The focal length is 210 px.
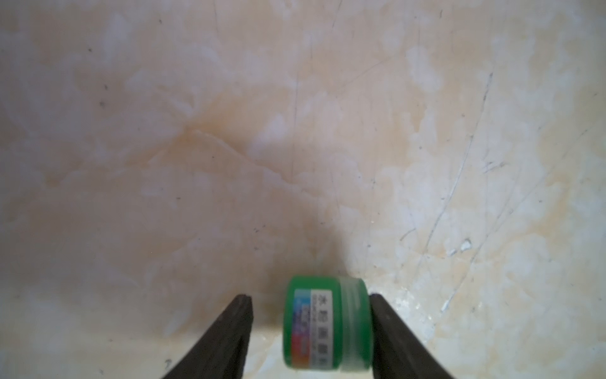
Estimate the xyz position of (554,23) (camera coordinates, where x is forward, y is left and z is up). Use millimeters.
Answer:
(120, -140, 86)

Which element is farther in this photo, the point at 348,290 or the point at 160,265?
the point at 160,265

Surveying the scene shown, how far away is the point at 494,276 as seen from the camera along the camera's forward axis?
4.83 inches

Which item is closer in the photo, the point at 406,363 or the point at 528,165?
the point at 406,363

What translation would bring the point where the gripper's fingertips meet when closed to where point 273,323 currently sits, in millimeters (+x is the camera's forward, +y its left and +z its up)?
(16, 17, -16)

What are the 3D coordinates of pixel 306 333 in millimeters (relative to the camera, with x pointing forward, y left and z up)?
(77, 0, -49)

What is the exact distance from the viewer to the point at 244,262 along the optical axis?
0.109m

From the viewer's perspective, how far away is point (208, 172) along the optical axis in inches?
4.18

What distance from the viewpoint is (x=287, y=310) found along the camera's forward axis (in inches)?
3.20

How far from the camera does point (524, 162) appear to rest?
0.122 meters

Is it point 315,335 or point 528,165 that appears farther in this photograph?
point 528,165

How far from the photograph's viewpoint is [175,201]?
0.346 ft

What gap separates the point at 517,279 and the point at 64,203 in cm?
24.3

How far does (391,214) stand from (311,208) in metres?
0.044

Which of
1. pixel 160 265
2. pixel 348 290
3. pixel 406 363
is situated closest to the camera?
pixel 406 363

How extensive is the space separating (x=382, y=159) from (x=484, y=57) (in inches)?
3.08

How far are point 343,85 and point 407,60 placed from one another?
0.037m

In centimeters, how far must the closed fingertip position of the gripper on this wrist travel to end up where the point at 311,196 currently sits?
4.9

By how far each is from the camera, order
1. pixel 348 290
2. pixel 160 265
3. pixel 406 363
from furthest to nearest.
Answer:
pixel 160 265, pixel 348 290, pixel 406 363

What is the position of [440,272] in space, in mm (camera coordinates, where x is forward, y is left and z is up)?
(120, -75, -45)

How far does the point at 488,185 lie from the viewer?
0.120m

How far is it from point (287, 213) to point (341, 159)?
3.9 centimetres

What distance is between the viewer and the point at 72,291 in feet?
0.337

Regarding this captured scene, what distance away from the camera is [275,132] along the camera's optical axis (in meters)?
0.108

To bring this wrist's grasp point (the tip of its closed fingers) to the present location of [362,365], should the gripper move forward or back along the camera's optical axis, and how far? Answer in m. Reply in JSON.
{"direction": "back", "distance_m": 0.018}

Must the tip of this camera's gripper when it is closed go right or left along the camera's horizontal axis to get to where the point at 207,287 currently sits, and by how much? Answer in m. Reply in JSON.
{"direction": "left", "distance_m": 0.050}

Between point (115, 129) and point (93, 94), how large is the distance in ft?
0.056
